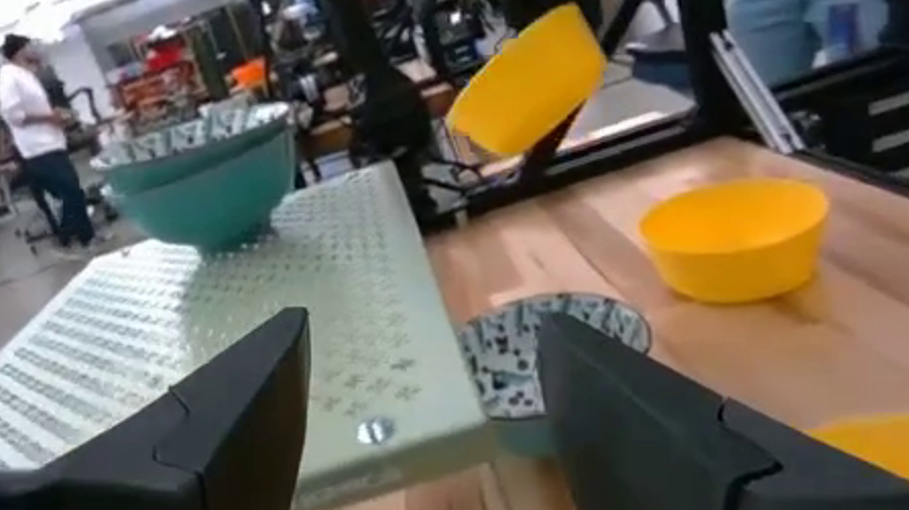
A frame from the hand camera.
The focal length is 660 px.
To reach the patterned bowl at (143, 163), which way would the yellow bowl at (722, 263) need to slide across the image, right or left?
Left
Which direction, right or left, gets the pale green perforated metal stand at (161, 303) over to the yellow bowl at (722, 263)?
Right
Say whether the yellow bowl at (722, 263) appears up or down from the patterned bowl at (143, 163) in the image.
Down
